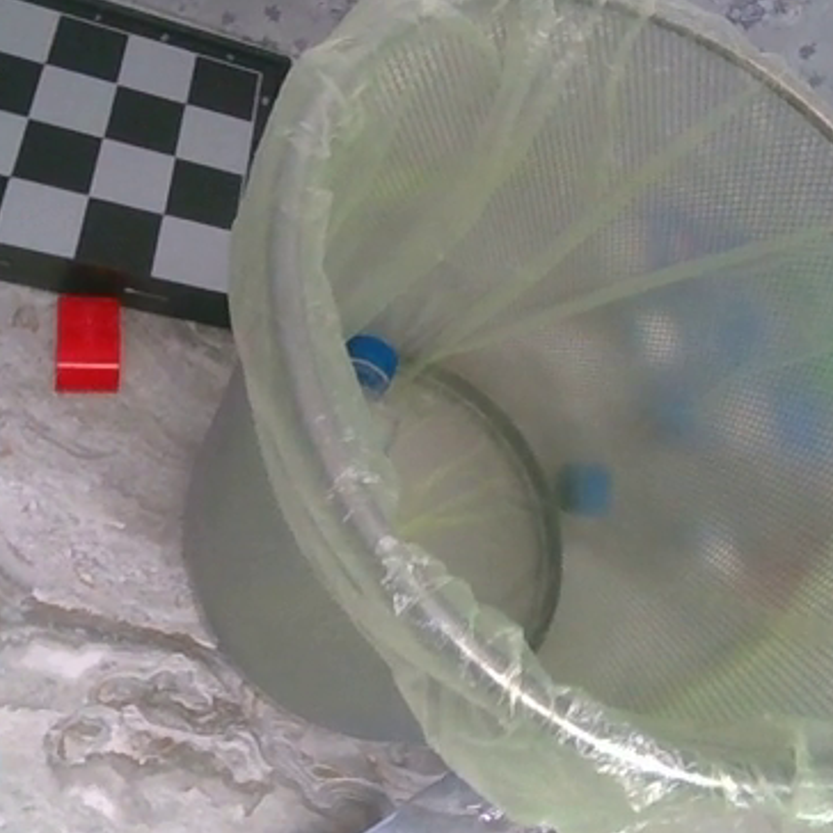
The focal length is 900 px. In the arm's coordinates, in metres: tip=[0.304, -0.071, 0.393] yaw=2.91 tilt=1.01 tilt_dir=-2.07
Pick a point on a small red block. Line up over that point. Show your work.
Small red block: pixel (88, 348)
Where the gripper would land: (97, 808)
Error right in the image ~ -0.043 m
Error up in the image ~ 0.213 m
Image right, in the arm's axes = (cos(yaw), sin(yaw)) = (cos(2.91), sin(2.91)) = (-0.973, 0.230)
Image up, in the arm's axes = (-sin(yaw), cos(yaw)) = (-0.230, -0.973)
Move = error right * image right + error up * image up = -0.043 * (-0.973, 0.230) + 0.213 * (-0.230, -0.973) = (-0.007, -0.217) m
Target = tip + move = (0.304, -0.071) + (-0.007, -0.217) = (0.297, -0.288) m
Length of the move = sqrt((-0.007)**2 + (-0.217)**2) = 0.217 m
Lined up to begin with (within 0.02 m)? 0.217 >= 0.02, so no
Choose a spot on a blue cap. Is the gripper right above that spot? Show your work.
Blue cap: pixel (376, 360)
Where the gripper would land: (97, 808)
Error right in the image ~ 0.108 m
Error up in the image ~ 0.225 m
Image right, in the arm's axes = (cos(yaw), sin(yaw)) = (cos(2.91), sin(2.91)) = (-0.973, 0.230)
Image up, in the arm's axes = (-sin(yaw), cos(yaw)) = (-0.230, -0.973)
Move = error right * image right + error up * image up = 0.108 * (-0.973, 0.230) + 0.225 * (-0.230, -0.973) = (-0.157, -0.194) m
Target = tip + move = (0.304, -0.071) + (-0.157, -0.194) = (0.147, -0.265) m
Length of the move = sqrt((-0.157)**2 + (-0.194)**2) = 0.250 m
Lined up (within 0.02 m)? 0.250 >= 0.02, so no
